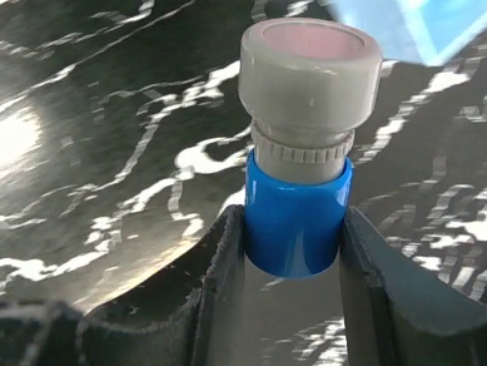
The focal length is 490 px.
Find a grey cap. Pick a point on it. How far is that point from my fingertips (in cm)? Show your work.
Where the fingertips would meet: at (293, 217), depth ≈ 14.9 cm
Grey cap: at (309, 75), depth ≈ 9.9 cm
Ahead = object depth - fingertip depth = 9.9 - 14.9 = -5.0 cm
Right of the fingertips ≈ 0.4 cm
Down from the fingertips ≈ -3.5 cm
Total distance = √(ahead² + right² + down²) = √((-5.0)² + 0.4² + (-3.5)²) = 6.1 cm
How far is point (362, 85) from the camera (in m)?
0.104
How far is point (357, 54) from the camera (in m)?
0.105
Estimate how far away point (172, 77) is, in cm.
26.3
